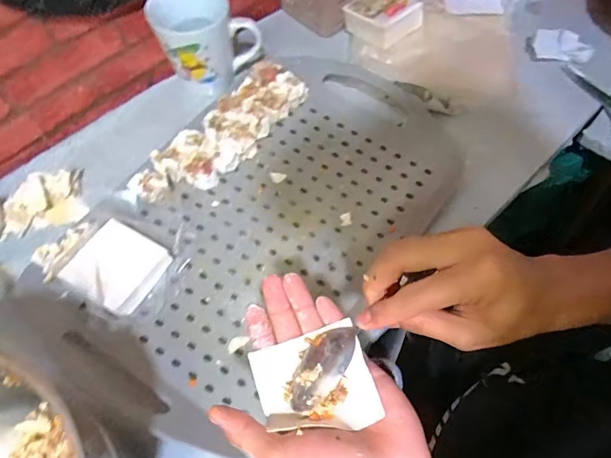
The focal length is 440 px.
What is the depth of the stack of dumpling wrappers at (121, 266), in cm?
43.8
